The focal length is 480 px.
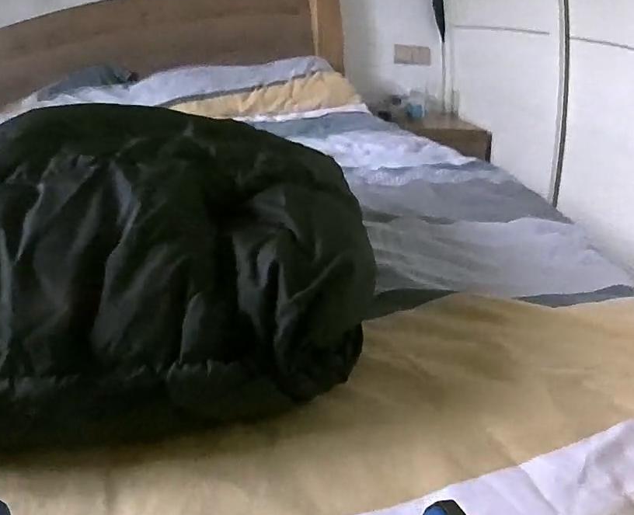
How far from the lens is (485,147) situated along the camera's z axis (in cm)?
177.4

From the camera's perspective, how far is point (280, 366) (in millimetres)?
263

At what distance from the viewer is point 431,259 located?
0.495 meters

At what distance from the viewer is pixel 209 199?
317 mm

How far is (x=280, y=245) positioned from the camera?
0.953 ft

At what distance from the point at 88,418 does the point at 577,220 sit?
1.515 m

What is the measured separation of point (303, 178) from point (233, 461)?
21.7 cm

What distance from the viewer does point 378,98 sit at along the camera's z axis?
199.6 cm

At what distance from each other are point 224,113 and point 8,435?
4.350ft

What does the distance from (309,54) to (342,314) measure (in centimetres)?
173.7

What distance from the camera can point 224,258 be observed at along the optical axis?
279 millimetres

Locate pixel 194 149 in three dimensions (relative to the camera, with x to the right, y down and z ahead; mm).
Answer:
(-90, -86, 358)

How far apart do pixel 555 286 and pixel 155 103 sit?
4.418 ft

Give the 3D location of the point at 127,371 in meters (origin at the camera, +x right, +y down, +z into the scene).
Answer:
(-0.101, 0.060, 0.238)

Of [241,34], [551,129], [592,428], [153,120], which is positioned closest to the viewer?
[592,428]

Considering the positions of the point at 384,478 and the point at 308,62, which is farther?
the point at 308,62

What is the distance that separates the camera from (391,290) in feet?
1.400

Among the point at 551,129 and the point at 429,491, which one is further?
the point at 551,129

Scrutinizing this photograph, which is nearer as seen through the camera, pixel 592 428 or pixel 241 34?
pixel 592 428

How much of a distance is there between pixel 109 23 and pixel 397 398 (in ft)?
5.967

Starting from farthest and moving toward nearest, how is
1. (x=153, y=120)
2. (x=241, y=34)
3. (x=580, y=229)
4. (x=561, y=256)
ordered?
1. (x=241, y=34)
2. (x=580, y=229)
3. (x=561, y=256)
4. (x=153, y=120)

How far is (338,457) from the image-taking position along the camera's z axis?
0.873 ft

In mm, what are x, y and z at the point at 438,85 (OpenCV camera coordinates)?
(571, -790, 2042)
